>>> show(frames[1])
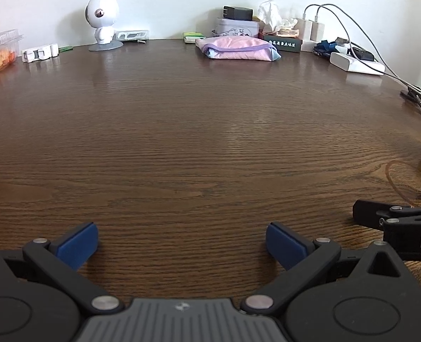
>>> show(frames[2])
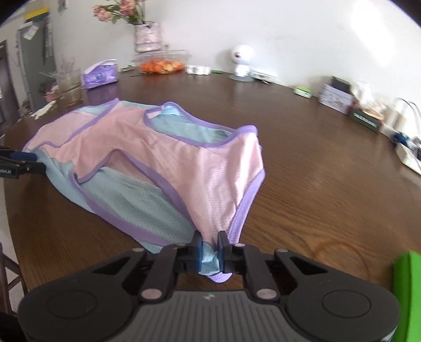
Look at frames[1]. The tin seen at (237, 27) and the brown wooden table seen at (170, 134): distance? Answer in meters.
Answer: 0.459 metres
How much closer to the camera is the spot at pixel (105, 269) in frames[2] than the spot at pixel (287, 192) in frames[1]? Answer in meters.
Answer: 0.127 metres
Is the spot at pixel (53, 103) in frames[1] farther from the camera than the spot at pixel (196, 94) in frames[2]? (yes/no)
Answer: no
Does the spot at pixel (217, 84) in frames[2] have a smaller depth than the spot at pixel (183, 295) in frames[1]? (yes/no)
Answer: no
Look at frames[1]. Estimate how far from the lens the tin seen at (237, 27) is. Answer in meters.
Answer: 0.568 metres
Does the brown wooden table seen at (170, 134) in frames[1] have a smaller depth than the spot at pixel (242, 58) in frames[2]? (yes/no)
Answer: yes
